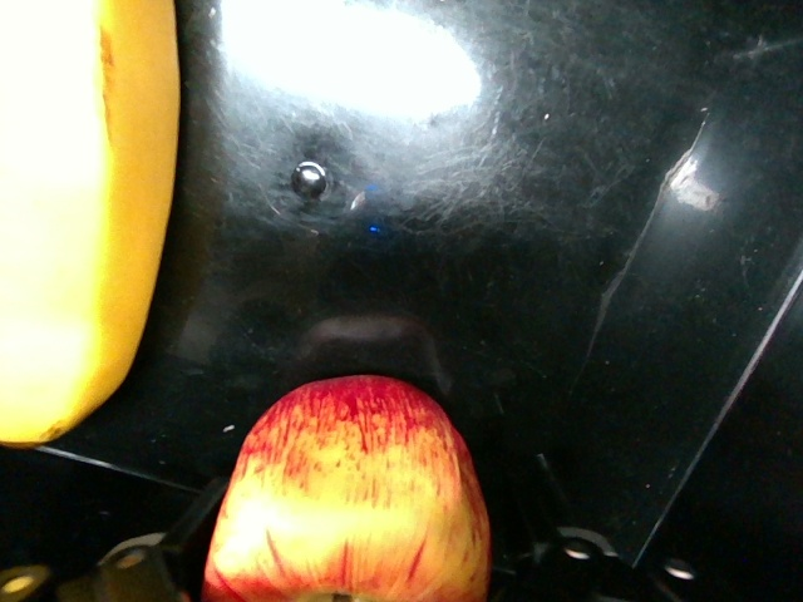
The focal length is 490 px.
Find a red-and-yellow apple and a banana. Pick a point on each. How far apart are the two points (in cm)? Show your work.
Red-and-yellow apple: pixel (348, 497), depth: about 10.0 cm
Banana: pixel (75, 213), depth: about 10.3 cm
Offset across the image: about 8.3 cm
Depth offset = 10.3 - 10.0 = 0.3 cm
Straight-line distance = sqrt(offset across the image^2 + depth offset^2) = sqrt(8.3^2 + 0.3^2) = 8.3 cm
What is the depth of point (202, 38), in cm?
12.4
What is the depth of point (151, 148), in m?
0.113
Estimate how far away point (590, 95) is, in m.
0.133
